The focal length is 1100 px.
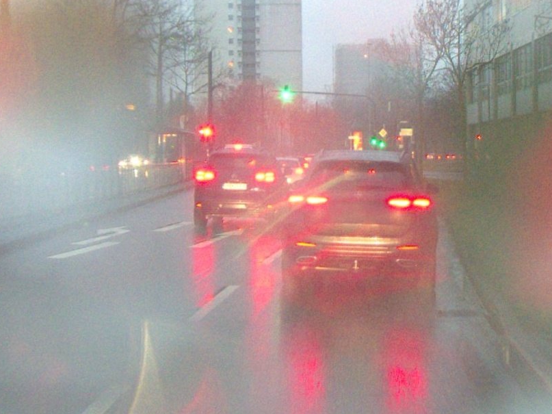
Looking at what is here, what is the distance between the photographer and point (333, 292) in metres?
12.3

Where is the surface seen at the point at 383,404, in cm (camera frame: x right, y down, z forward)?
(117, 204, 1212)

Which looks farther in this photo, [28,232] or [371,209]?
[28,232]

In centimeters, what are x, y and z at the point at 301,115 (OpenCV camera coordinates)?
(29, -96, 1225)

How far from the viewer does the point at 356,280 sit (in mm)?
12283

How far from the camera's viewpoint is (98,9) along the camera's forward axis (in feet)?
120

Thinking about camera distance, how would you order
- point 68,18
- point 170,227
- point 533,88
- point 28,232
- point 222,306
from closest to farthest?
1. point 533,88
2. point 222,306
3. point 28,232
4. point 170,227
5. point 68,18

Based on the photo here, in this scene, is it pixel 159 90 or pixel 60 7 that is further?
pixel 159 90

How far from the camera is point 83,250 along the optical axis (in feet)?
58.7

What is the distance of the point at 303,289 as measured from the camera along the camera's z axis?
12.3 meters

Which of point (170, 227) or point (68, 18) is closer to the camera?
point (170, 227)

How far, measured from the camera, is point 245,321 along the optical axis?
40.3ft

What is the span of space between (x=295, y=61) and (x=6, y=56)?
12978 mm

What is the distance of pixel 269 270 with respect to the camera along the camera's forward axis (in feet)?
40.3

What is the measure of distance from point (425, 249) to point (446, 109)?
150 cm

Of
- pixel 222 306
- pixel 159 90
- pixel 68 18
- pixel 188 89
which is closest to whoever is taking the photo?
pixel 222 306

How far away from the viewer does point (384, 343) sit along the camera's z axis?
12.2 metres

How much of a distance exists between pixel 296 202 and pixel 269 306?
3174 mm

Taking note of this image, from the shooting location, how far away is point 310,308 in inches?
482

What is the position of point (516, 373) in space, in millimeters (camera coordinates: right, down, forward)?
(2197, 1449, 10089)

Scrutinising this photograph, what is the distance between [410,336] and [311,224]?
1602 millimetres

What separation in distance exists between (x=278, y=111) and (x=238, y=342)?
2482 mm

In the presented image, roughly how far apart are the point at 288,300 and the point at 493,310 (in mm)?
2655
